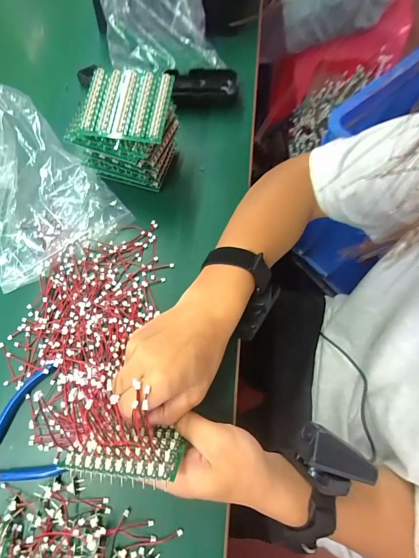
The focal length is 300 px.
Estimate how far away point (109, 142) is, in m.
0.31
